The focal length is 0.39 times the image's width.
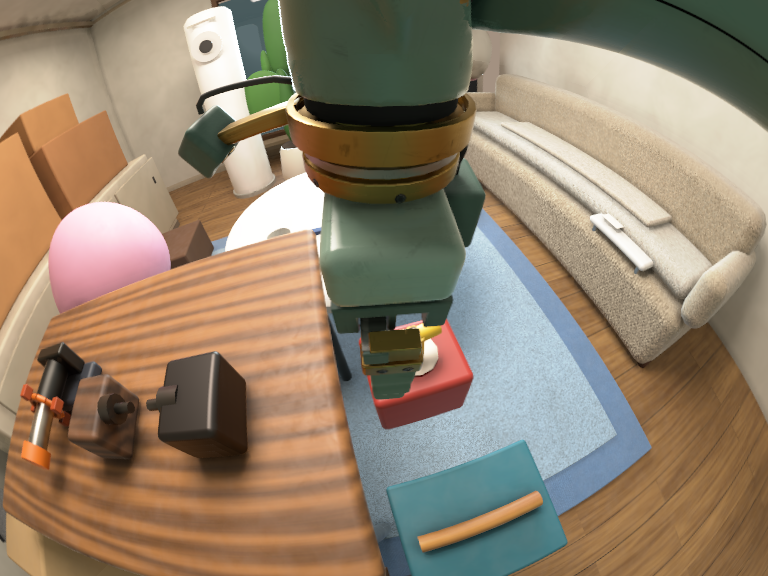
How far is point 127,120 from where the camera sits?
2.377 m

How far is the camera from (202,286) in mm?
654

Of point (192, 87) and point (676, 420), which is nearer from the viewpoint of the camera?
point (676, 420)

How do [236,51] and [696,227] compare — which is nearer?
[696,227]

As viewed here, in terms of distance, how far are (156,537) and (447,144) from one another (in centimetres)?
62.5

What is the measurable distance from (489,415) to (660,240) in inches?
47.25

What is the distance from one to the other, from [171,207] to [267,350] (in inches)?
109.94

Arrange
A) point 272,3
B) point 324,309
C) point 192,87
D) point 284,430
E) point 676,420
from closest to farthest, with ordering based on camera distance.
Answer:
1. point 284,430
2. point 324,309
3. point 676,420
4. point 272,3
5. point 192,87

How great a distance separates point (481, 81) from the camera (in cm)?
332.3

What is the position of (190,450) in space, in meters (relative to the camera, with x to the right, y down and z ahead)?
(-0.287, 0.241, 0.331)

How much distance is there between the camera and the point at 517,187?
6.072 ft

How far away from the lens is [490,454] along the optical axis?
0.385m

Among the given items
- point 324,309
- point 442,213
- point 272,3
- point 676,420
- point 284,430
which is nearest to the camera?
point 442,213

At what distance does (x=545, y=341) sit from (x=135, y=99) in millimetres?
4780

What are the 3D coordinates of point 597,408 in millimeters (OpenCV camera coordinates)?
(953, 538, 1016)

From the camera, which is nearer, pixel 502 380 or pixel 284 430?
pixel 284 430

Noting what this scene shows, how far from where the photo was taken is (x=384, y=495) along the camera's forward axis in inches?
36.13

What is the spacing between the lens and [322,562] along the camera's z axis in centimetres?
26.8

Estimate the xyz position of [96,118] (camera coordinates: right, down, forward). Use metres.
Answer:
(-2.277, -1.343, 1.280)

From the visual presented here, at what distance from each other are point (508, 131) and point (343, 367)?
6.858ft

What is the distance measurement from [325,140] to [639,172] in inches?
79.41

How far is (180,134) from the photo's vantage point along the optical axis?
283.0 centimetres

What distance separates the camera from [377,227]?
94 millimetres
